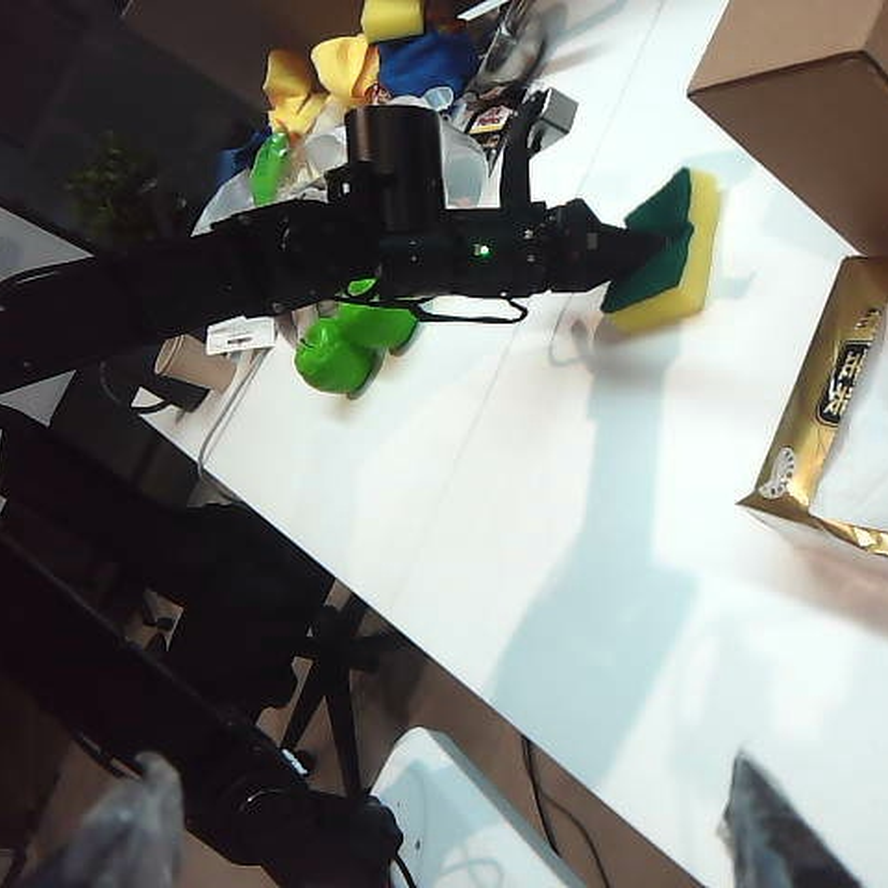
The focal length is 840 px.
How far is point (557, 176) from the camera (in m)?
0.782
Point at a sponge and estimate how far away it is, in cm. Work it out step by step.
Pixel: (665, 291)
Endpoints: (645, 330), (690, 171)
Size in the image = √((690 - 645)² + (330 - 171)²) = 165 px
True size ≈ 11.0 cm
Depth = focal length · true size / size in the image = 840 · 11.0 / 165 = 56.0 cm
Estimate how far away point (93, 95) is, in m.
3.360
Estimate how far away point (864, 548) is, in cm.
34.4
